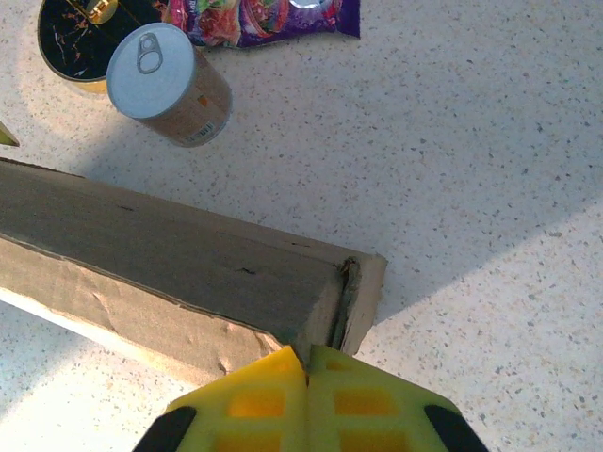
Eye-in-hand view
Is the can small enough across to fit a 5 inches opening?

Yes

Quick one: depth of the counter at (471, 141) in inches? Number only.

10.4

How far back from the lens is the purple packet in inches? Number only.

11.7

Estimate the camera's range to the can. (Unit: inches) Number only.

10.4

